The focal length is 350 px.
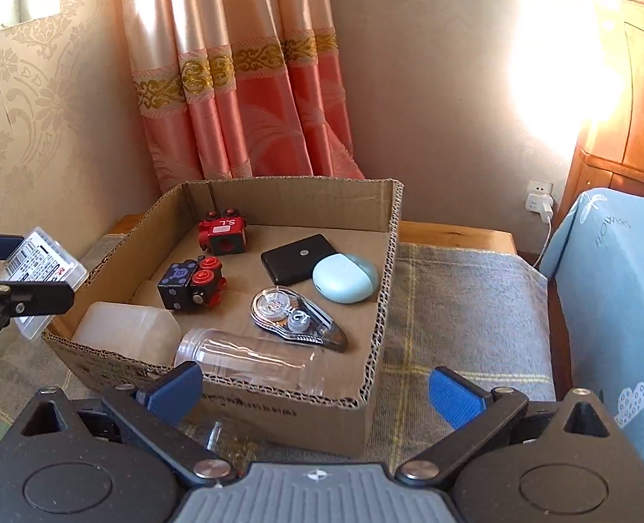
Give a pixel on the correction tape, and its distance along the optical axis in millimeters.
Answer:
(298, 320), 261 millimeters

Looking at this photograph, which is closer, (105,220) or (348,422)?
(348,422)

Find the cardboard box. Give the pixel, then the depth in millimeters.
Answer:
[382,297], 214 millimeters

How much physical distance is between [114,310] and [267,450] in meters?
0.166

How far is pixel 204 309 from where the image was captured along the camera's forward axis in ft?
0.992

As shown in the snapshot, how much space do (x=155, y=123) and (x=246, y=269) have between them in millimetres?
319

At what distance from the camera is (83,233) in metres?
0.434

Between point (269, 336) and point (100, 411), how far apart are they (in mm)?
199

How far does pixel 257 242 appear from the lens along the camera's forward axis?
1.254 feet

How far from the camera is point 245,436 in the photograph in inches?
7.90

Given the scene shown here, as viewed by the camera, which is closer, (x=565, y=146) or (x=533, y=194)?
(x=565, y=146)

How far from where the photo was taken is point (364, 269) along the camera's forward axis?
289mm

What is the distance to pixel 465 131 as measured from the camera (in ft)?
2.993

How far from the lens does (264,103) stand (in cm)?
62.5

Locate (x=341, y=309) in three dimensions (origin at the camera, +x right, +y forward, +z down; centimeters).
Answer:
(1.6, 28.8, 3.9)

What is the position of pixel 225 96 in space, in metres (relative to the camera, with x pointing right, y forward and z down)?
(-0.148, 0.491, -0.257)

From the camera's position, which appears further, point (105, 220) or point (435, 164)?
point (435, 164)

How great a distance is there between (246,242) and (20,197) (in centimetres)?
30.9

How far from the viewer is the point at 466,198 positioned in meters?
1.038
